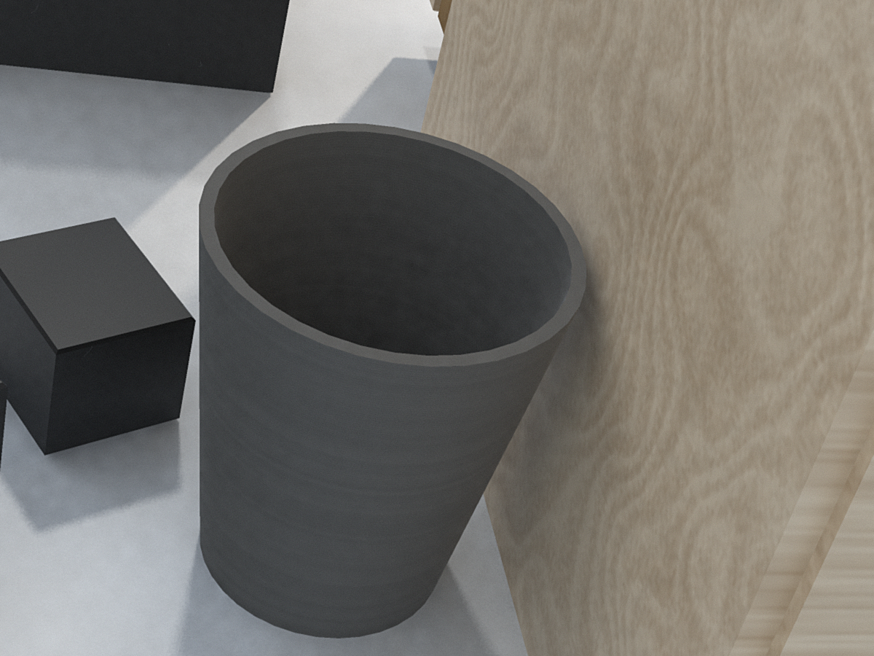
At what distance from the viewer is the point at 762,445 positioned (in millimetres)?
321

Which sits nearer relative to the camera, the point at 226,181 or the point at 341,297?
the point at 226,181

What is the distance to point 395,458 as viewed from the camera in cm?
37.9

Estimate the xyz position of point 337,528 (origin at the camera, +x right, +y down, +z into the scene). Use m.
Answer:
(-0.020, 0.040, 0.395)

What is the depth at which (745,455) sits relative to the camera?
12.86 inches

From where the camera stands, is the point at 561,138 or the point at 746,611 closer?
the point at 746,611

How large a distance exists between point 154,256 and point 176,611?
0.397 ft

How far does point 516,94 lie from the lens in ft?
1.491

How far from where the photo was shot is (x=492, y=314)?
1.390 ft

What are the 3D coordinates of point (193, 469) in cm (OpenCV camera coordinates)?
(-5.5, 3.2, 45.3)

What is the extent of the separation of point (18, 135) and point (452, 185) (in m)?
0.167

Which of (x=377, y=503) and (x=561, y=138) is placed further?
(x=561, y=138)

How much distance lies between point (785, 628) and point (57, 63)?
1.034 ft

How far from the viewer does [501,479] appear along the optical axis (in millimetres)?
454

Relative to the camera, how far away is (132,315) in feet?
1.449

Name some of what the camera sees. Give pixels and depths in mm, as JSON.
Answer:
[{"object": "cup", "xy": [343, 425], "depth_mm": 373}]

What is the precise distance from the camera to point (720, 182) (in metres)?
0.341

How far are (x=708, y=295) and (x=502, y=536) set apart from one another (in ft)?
0.405
